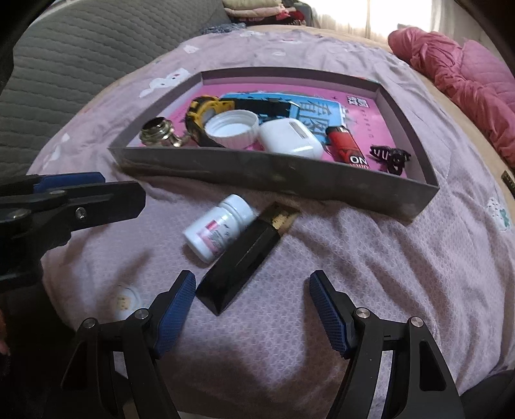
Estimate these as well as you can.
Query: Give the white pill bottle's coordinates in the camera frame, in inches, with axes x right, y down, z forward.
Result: (-0.8, 0.2, 4.9)
